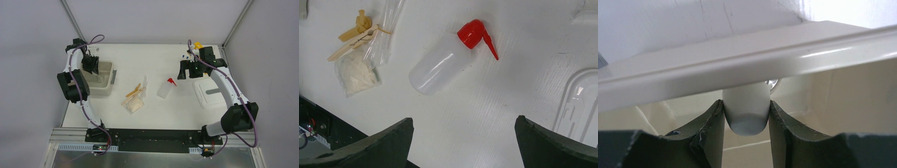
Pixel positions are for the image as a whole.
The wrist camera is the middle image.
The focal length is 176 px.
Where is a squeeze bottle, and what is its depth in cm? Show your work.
Location: (441, 65)
Opposite edges: (409, 80), (490, 37)
Size in pixels = √((490 - 409)² + (80 - 37)²) = 92 px
True size ≈ 15.1 cm
Distance from the camera = focal length · true size / size in pixels = 176 · 15.1 / 92 = 28.9 cm
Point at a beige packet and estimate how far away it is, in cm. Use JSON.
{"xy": [356, 75], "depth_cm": 37.9}
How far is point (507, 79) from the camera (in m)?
0.295
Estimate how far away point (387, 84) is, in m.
0.385
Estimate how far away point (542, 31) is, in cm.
26.0
